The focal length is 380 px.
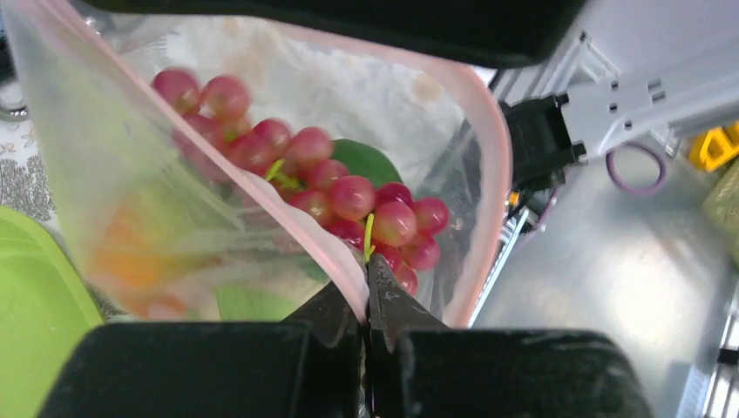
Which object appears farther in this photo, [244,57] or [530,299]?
[530,299]

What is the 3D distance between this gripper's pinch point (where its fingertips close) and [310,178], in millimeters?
47

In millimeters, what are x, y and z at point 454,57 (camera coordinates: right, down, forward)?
(14, -26, 62)

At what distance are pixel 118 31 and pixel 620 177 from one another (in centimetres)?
66.5

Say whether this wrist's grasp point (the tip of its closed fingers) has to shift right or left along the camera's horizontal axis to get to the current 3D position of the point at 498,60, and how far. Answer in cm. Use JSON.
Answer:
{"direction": "right", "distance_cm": 2.2}

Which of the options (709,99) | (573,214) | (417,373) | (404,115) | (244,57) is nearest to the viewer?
(417,373)

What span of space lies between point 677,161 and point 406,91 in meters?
0.47

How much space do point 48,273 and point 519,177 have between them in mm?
432

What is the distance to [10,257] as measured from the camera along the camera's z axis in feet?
1.03

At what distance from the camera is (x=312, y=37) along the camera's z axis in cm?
44.2

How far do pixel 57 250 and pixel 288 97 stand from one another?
0.842 feet

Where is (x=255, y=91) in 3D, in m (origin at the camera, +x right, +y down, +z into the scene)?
(-0.127, -0.133, 0.409)

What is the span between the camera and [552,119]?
338mm

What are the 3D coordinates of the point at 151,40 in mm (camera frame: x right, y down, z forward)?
(-228, -179, 384)

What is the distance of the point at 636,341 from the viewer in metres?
0.51

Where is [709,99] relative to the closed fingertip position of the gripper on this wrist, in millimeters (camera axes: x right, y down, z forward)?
(258, -104, 130)

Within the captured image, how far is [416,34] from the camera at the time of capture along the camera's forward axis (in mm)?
61

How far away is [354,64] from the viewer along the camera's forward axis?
452mm

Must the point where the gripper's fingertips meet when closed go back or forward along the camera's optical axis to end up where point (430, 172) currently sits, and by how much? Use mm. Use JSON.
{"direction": "forward", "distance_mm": 309}

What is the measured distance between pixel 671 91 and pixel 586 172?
0.847 ft

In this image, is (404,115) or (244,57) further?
(404,115)

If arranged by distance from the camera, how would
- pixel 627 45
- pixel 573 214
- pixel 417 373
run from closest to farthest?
1. pixel 417 373
2. pixel 573 214
3. pixel 627 45

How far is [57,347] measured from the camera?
0.31m

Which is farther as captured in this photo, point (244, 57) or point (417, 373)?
point (244, 57)

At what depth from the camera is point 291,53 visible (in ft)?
1.41

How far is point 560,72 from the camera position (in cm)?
55.7

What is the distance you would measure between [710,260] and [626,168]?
20.9 centimetres
